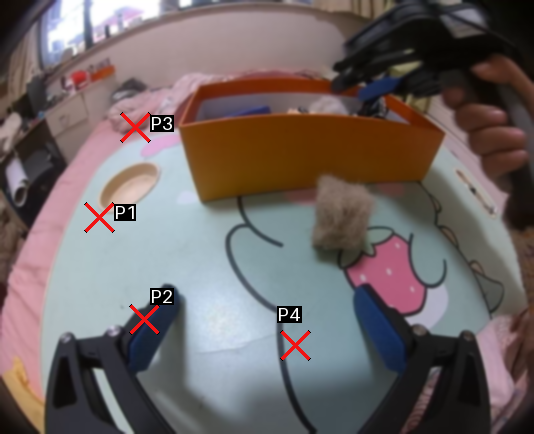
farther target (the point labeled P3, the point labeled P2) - The point labeled P3
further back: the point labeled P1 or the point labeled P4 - The point labeled P1
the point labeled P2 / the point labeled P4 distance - 80 mm
